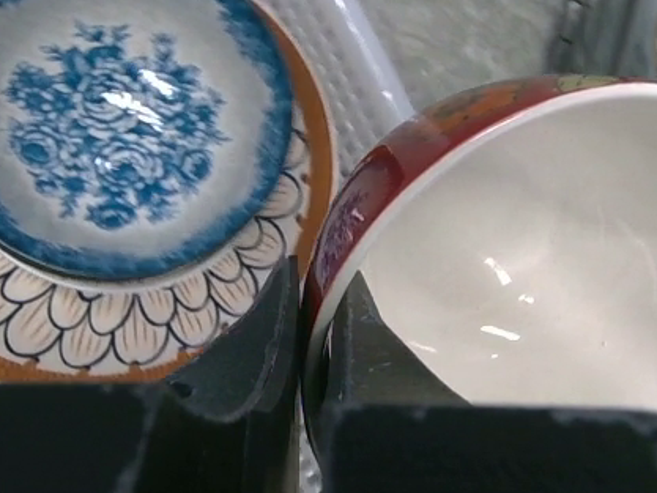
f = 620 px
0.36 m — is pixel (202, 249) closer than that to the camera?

Yes.

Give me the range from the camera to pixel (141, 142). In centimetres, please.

24.7 cm.

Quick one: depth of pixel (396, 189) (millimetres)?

106 mm.

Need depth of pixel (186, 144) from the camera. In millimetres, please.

248 mm.

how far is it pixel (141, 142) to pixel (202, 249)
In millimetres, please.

61 mm.

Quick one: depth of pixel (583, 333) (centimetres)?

17.9 cm.

